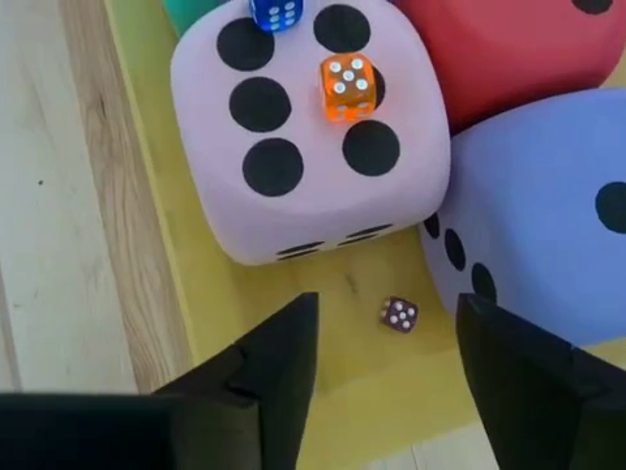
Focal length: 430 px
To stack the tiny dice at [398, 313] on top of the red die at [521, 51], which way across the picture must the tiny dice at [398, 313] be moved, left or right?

right

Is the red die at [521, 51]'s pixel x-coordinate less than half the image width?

no

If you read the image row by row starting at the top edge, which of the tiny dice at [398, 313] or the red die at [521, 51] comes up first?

the red die

